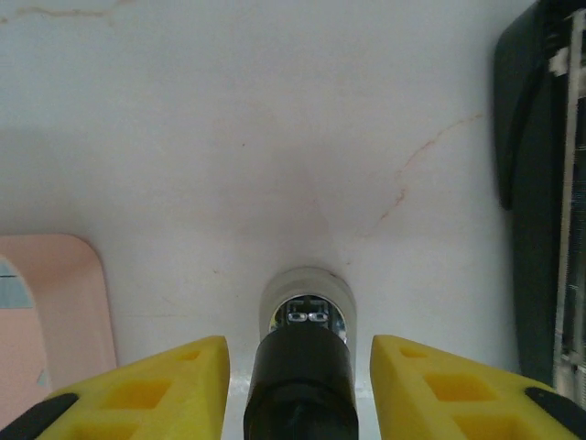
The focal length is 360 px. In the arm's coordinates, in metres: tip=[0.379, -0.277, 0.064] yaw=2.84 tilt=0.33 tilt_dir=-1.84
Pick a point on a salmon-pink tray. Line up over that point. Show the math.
Salmon-pink tray: pixel (55, 302)
Going straight down, the gripper lands at: (299, 353)
Gap right in the image ≈ -0.074 m
Gap up in the image ≈ 0.008 m
Image right, in the arm's axes = (cos(yaw), sin(yaw)) = (cos(2.84), sin(2.84)) = (-0.955, 0.297)
Image up, in the arm's axes = (-sin(yaw), cos(yaw)) = (-0.297, -0.955)
Move = gap right * image right + gap up * image up = -0.074 * (-0.955, 0.297) + 0.008 * (-0.297, -0.955) = (0.068, -0.030) m
Goal = tip + move = (0.379, -0.277) + (0.068, -0.030) = (0.447, -0.307) m
Length of the move = sqrt(0.068^2 + (-0.030)^2) = 0.074 m
Lined up before moving (within 0.02 m)? 0.074 >= 0.02, so no
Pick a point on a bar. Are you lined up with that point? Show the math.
Bar: pixel (302, 367)
Going straight down, the gripper lands at: (299, 353)
Gap right in the image ≈ 0.000 m
Gap up in the image ≈ 0.005 m, ignoring height (the point only appears below the landing spot because of the viewpoint)
Image right, in the arm's axes = (cos(yaw), sin(yaw)) = (cos(2.84), sin(2.84)) = (-0.955, 0.297)
Image up, in the arm's axes = (-sin(yaw), cos(yaw)) = (-0.297, -0.955)
Move = gap right * image right + gap up * image up = 0.000 * (-0.955, 0.297) + 0.005 * (-0.297, -0.955) = (-0.001, -0.005) m
Goal = tip + move = (0.379, -0.277) + (-0.001, -0.005) = (0.378, -0.282) m
Length of the move = sqrt((-0.001)^2 + (-0.005)^2) = 0.005 m
Lined up (within 0.02 m)? 0.005 < 0.02, so yes
